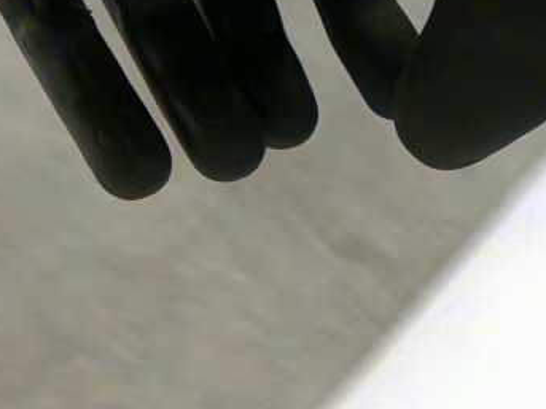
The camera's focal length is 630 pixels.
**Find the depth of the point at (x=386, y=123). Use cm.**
About 76.2 cm.

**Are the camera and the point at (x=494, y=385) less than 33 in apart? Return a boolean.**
True

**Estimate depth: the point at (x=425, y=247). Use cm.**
About 76.0 cm.

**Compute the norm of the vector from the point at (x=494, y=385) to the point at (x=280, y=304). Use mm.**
About 273 mm.

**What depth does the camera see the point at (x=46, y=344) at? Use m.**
About 0.651 m.

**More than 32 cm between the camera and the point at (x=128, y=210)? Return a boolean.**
True

